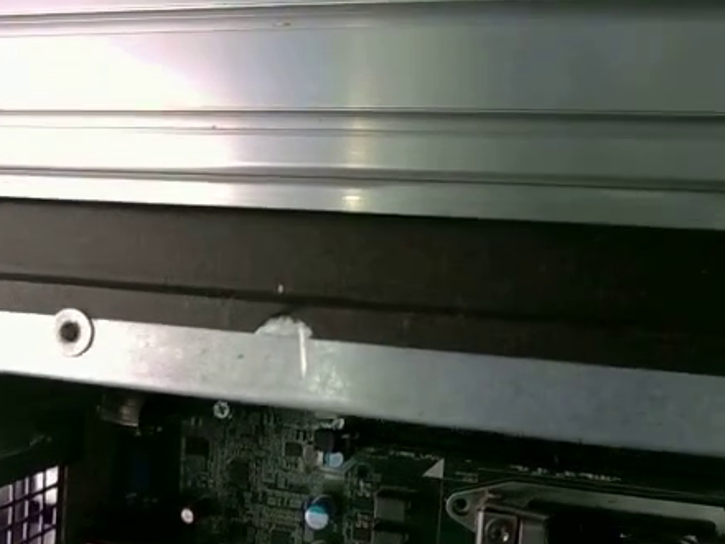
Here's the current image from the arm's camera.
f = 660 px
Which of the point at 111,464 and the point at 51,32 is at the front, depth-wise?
The point at 111,464.
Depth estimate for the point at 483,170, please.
Approximately 229mm.
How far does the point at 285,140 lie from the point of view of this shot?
Approximately 245mm.
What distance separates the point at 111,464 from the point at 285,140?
Approximately 128mm.
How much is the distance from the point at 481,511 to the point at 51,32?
Approximately 246mm.
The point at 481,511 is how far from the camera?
Approximately 198mm.
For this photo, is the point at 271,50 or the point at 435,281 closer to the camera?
The point at 435,281.
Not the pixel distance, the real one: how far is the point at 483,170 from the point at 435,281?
Approximately 179mm.
